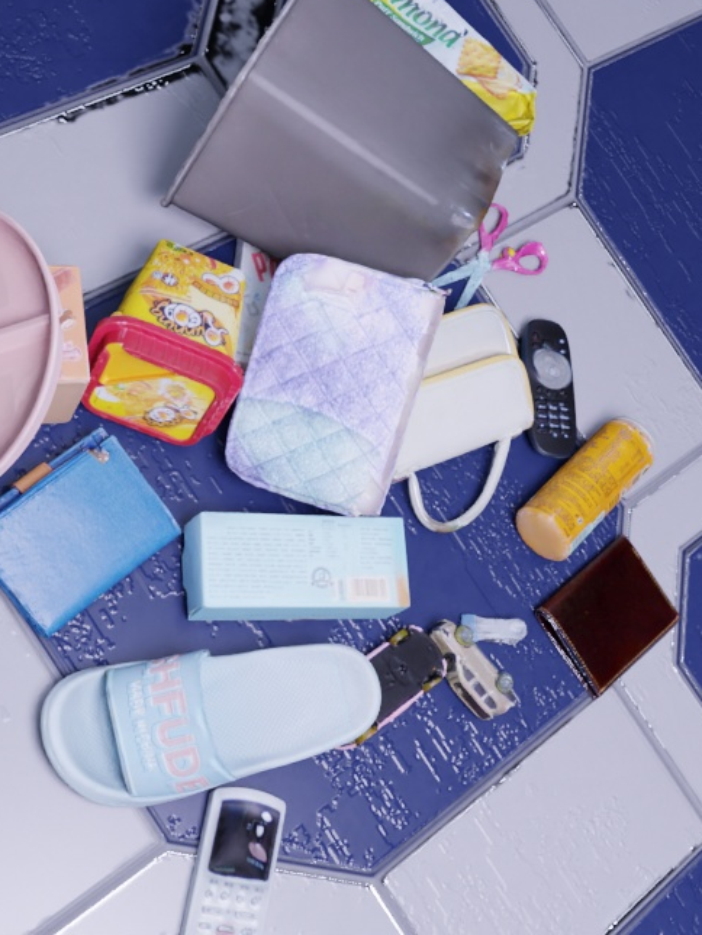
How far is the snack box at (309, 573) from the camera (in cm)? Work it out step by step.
Edges: (182, 567), (408, 567)
True size across the line of sight ~ 17.8 cm
Size in the image = 408 - 182 = 226 px
Focal length ~ 1330 px
Distance from the camera = focal length * true size / size in the image = 1330 * 17.8 / 226 = 104.8 cm
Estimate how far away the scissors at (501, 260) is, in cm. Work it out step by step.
Edges: (505, 208), (430, 284)
True size across the line of sight ~ 10.0 cm
Size in the image = sqrt((505 - 430)**2 + (284 - 208)**2) = 107 px
Distance from the camera = focal length * true size / size in the image = 1330 * 10.0 / 107 = 124.3 cm
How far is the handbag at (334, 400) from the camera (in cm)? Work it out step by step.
Edges: (365, 266), (294, 498)
True size across the line of sight ~ 19.2 cm
Size in the image = sqrt((365 - 294)**2 + (498 - 266)**2) = 243 px
Distance from the camera = focal length * true size / size in the image = 1330 * 19.2 / 243 = 105.1 cm
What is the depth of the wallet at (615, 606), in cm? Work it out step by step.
Edges: (564, 655), (654, 577)
True size across the line of sight ~ 10.5 cm
Size in the image = sqrt((654 - 564)**2 + (655 - 577)**2) = 119 px
Distance from the camera = focal length * true size / size in the image = 1330 * 10.5 / 119 = 117.4 cm
